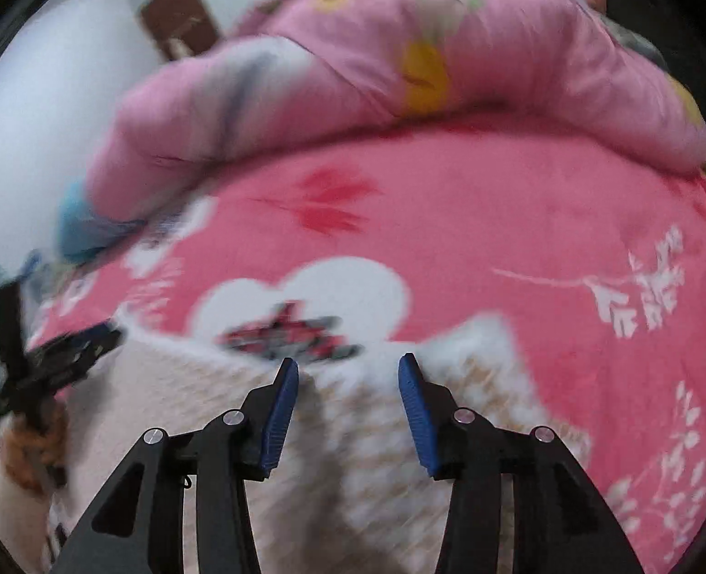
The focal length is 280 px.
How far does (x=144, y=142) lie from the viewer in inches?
13.39

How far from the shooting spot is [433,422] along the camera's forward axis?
79 mm

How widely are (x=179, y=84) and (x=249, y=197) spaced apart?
25.7 cm

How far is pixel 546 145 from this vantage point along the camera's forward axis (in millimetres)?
260

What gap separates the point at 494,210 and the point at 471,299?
0.326 feet

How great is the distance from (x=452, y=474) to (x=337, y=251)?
0.206 metres

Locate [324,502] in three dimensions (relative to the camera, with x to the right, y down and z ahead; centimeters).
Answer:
(-1.2, 9.6, 9.9)

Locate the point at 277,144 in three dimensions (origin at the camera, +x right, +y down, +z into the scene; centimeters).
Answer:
(-11.6, -22.3, 39.0)

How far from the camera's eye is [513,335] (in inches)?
5.86

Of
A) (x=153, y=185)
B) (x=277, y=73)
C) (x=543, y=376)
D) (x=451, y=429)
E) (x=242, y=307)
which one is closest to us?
(x=451, y=429)

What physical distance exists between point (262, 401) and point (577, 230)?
0.839ft

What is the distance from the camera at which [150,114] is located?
0.314 metres

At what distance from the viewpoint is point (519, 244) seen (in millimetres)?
193

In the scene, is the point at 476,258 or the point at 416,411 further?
the point at 476,258

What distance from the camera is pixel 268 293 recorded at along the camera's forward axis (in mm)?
239

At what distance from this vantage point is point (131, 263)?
0.425m

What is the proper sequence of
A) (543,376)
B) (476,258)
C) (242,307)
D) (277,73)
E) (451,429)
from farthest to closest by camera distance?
1. (277,73)
2. (242,307)
3. (476,258)
4. (543,376)
5. (451,429)

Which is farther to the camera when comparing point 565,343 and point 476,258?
point 476,258

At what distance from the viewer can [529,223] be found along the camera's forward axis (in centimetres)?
20.2

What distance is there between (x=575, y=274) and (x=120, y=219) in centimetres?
73.0

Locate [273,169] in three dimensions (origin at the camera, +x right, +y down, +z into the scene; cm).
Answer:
(-12.0, -17.9, 39.3)

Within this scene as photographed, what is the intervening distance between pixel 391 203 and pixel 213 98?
1.057ft

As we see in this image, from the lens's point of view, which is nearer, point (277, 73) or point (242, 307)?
point (242, 307)
